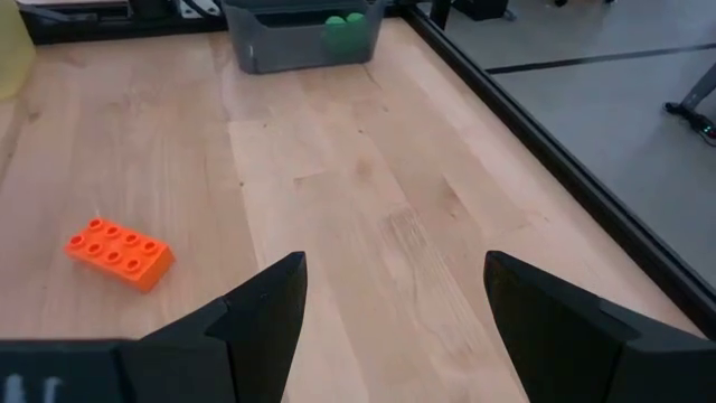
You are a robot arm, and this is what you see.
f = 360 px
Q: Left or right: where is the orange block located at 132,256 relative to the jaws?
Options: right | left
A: left
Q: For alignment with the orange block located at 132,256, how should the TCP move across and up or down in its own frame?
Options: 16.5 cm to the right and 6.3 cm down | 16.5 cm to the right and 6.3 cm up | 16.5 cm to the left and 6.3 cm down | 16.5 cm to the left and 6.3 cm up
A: 16.5 cm to the left and 6.3 cm down
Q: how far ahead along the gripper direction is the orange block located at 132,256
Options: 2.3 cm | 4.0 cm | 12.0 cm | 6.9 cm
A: 12.0 cm
